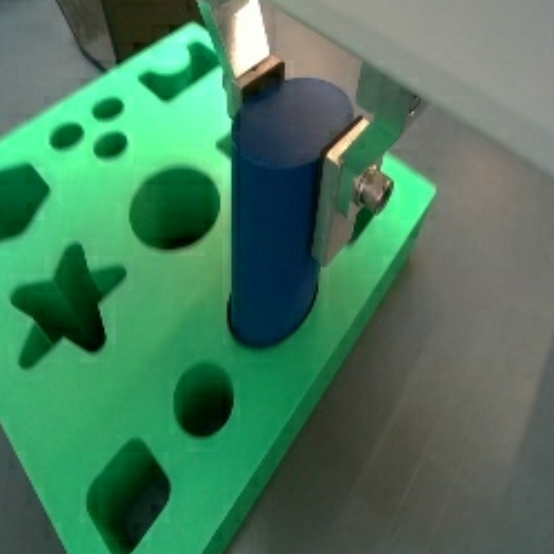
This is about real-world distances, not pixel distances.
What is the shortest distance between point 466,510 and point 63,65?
0.438 meters

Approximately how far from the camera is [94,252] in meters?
0.183

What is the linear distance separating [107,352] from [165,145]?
0.365ft

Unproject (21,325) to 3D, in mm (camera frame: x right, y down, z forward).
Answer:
(-122, 18, 162)

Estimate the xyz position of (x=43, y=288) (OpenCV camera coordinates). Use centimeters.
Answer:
(-12.1, 0.4, 17.7)

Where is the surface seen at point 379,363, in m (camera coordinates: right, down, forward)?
(0.063, 0.040, 0.217)

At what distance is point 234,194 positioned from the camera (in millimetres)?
127

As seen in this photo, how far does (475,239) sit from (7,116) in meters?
0.407

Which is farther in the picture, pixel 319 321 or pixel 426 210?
pixel 426 210

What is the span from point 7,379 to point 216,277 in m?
0.099

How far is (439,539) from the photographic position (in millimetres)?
176

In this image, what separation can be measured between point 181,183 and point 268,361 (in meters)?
0.113

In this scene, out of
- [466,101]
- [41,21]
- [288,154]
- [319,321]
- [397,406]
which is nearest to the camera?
[466,101]

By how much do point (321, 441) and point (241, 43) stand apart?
0.154 m

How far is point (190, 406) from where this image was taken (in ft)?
0.559

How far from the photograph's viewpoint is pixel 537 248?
26.7cm

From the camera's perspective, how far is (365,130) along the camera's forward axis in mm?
110

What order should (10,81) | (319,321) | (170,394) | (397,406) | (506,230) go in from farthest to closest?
(10,81) > (506,230) > (397,406) > (319,321) > (170,394)

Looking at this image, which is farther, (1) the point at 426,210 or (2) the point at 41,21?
(2) the point at 41,21

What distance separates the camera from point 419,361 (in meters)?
0.219

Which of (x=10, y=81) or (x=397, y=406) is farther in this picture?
(x=10, y=81)

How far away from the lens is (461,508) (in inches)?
7.20

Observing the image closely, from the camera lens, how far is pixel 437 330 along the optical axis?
23.0 centimetres
